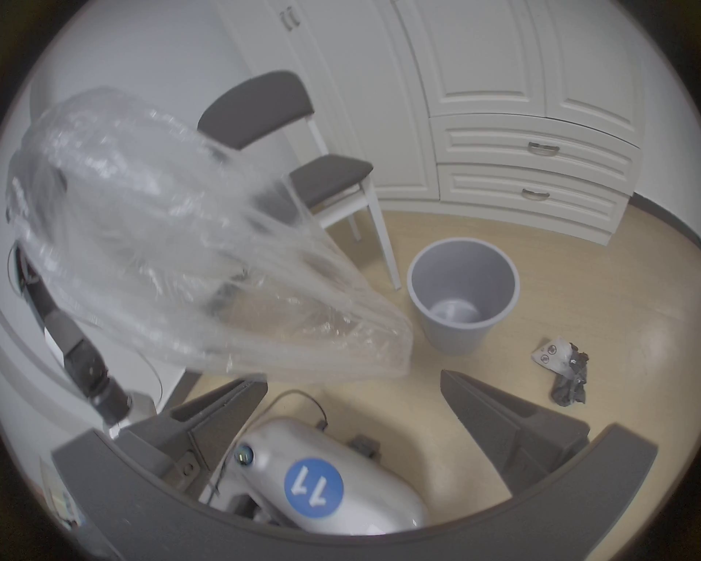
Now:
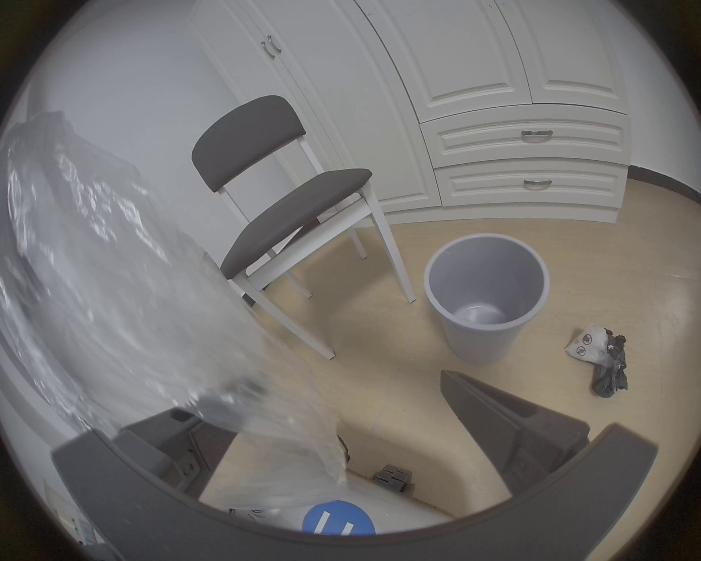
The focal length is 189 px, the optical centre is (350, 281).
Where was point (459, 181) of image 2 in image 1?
[460, 179]
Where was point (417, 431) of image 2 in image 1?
[388, 407]
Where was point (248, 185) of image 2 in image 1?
[249, 156]
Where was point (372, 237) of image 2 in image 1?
[367, 222]
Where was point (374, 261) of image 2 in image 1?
[367, 245]
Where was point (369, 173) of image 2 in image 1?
[371, 167]
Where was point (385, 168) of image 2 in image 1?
[389, 155]
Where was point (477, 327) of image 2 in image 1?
[448, 324]
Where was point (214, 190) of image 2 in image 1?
[217, 160]
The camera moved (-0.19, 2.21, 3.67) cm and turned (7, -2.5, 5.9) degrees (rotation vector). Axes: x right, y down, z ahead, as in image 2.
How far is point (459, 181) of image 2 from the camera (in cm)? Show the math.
In image 1: (460, 179)
Lens distortion: too large to triangulate
Depth ≈ 64.1 cm
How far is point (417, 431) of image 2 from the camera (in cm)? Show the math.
In image 1: (388, 407)
Lens distortion: too large to triangulate
Depth ≈ 35.9 cm
